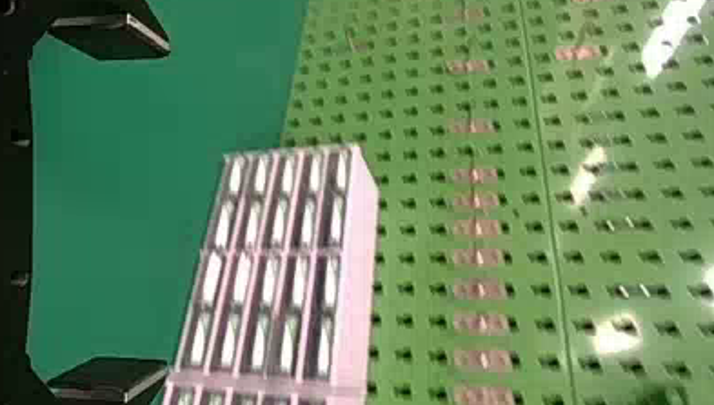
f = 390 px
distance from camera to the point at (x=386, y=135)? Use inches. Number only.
30.2
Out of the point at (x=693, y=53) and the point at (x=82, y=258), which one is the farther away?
point at (x=693, y=53)
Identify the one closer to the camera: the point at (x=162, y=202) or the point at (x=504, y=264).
point at (x=162, y=202)
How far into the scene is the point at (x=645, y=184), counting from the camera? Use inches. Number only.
23.2
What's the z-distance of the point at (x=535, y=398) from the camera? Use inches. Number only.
20.0
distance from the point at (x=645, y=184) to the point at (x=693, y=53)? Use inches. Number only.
10.8
